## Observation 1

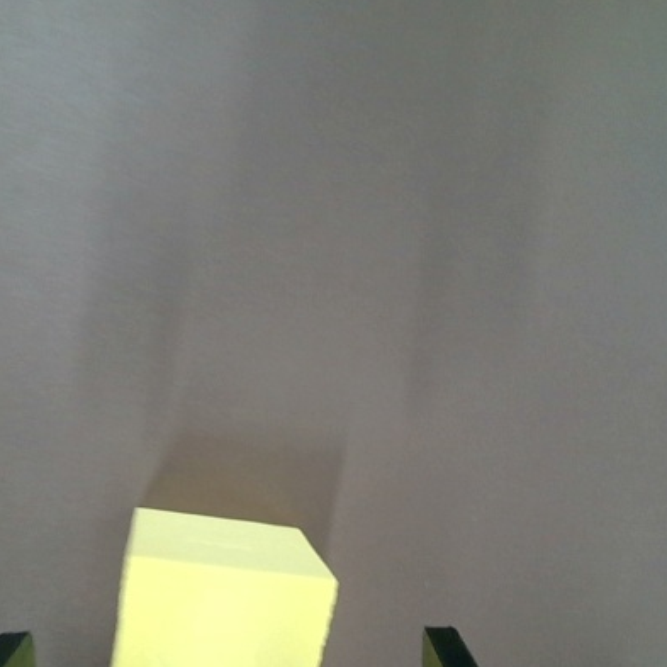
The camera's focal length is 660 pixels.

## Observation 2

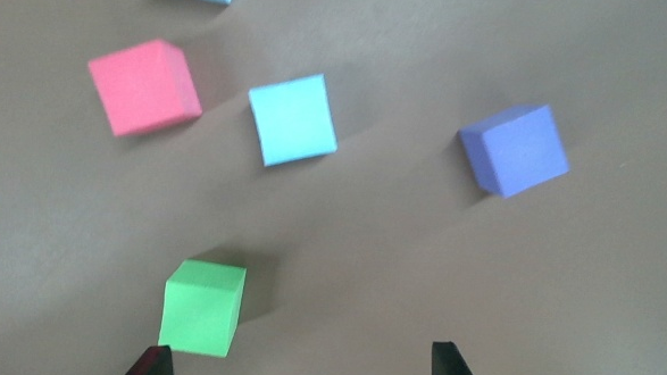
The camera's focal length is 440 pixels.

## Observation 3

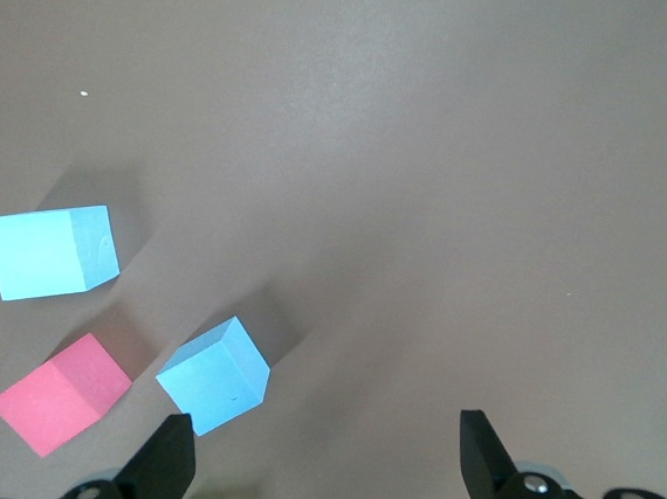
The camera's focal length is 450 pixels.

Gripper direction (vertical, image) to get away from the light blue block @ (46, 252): down.
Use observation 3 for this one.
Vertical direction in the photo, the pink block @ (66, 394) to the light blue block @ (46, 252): up.
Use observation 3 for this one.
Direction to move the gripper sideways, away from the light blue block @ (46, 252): right.
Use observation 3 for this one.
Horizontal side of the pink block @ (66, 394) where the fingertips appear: right
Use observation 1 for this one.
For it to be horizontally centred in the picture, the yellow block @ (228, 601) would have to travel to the right.
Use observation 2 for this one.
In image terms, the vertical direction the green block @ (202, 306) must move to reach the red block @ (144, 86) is up.
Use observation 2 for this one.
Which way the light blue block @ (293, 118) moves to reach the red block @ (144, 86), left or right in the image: left.
